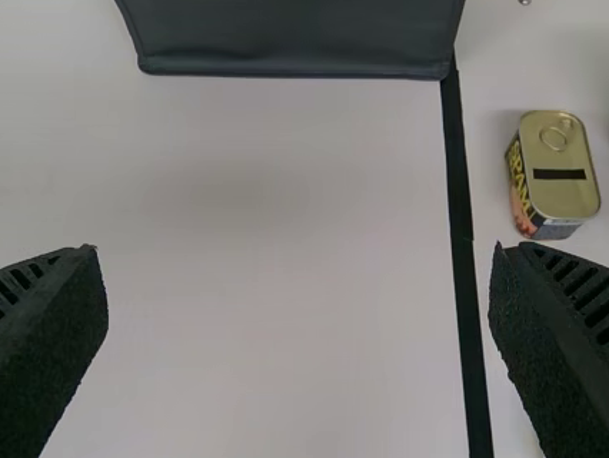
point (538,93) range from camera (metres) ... 0.524
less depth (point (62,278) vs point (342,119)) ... point (62,278)
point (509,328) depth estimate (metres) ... 0.102
